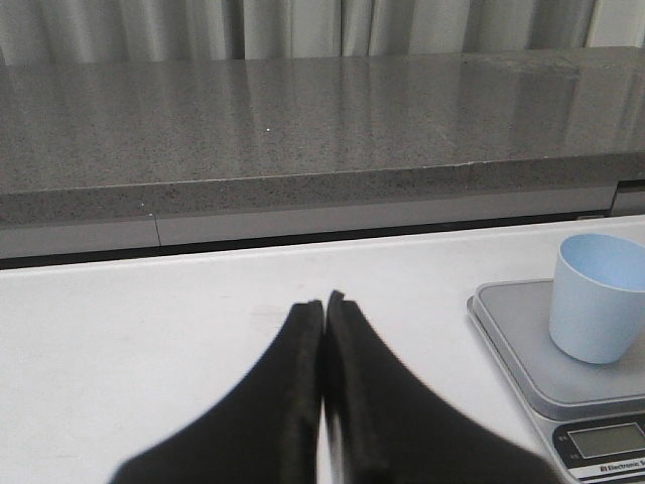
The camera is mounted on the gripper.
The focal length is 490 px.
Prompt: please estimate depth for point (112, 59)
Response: About 107.6 cm.

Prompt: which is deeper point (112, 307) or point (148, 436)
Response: Point (112, 307).

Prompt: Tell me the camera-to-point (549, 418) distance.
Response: About 36.7 cm.

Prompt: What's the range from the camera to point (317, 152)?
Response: About 61.7 cm.

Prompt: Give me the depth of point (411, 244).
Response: About 60.8 cm.

